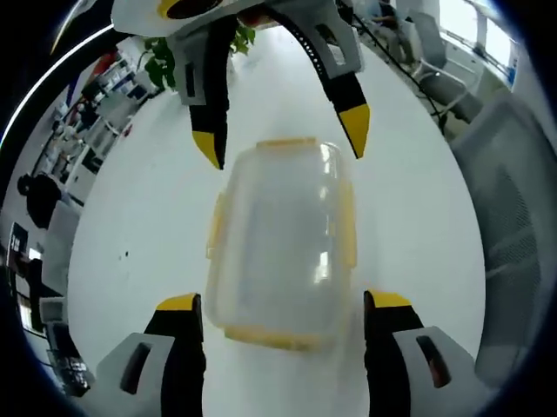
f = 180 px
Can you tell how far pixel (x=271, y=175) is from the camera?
roughly 25.2 centimeters
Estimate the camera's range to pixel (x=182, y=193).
roughly 27.9 centimeters
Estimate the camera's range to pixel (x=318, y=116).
roughly 28.8 centimeters
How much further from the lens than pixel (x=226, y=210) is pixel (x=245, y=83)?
roughly 17.4 centimeters
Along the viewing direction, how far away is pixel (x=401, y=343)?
roughly 4.7 centimeters
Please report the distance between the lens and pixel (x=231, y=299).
roughly 19.0 centimeters
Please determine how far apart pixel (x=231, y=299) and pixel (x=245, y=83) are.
roughly 50.6 centimeters
